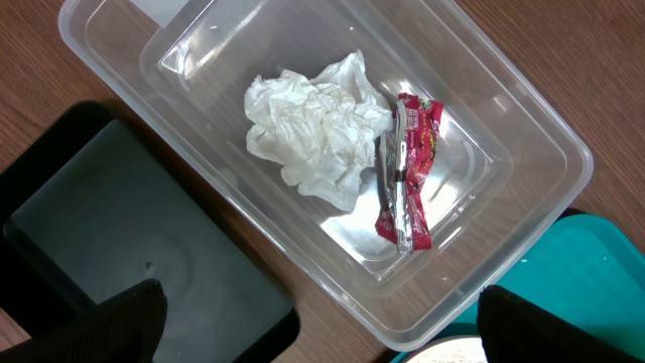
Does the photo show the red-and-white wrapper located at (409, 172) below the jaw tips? No.
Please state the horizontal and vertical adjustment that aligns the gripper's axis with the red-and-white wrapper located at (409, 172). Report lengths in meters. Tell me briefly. Go 0.073 metres to the right and 0.043 metres down.
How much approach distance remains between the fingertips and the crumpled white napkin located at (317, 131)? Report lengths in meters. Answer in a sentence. The forward distance from the fingertips along the tool axis to the crumpled white napkin located at (317, 131) is 0.185 metres.
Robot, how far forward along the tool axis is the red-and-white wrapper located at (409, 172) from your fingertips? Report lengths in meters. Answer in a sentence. The red-and-white wrapper located at (409, 172) lies ahead of the gripper tips, along the gripper axis, by 0.182 metres.
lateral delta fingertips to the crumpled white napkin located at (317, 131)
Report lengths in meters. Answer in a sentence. Centering the tool tip on the crumpled white napkin located at (317, 131) calls for a sideways translation of 0.005 metres to the left.
